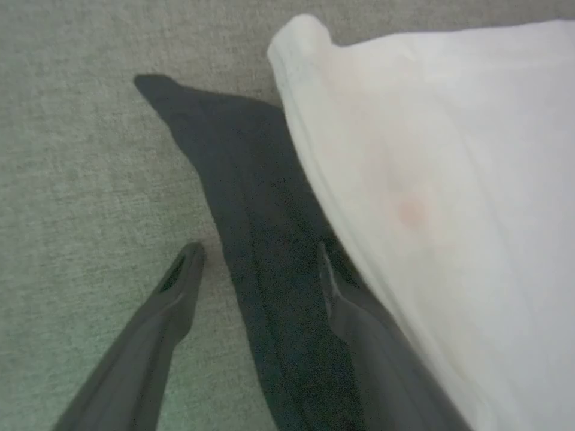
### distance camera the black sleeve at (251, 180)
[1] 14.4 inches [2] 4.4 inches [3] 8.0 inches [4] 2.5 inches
2

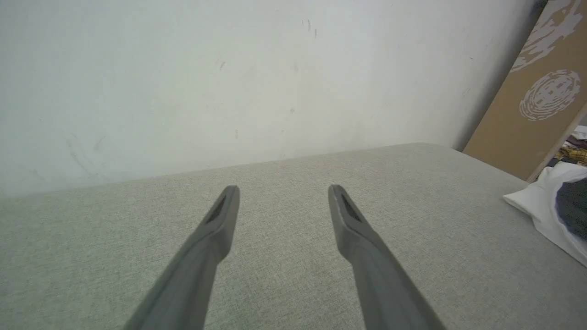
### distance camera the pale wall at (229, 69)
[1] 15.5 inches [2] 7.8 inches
1

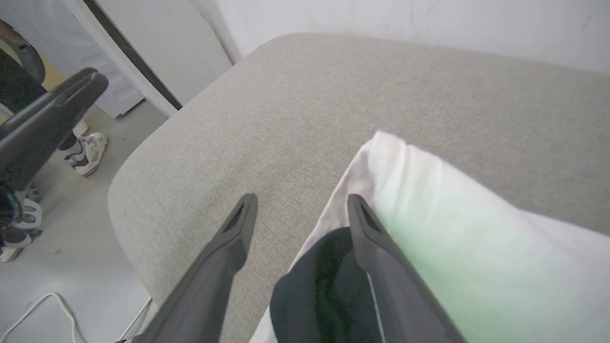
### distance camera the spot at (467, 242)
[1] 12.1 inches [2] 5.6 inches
2

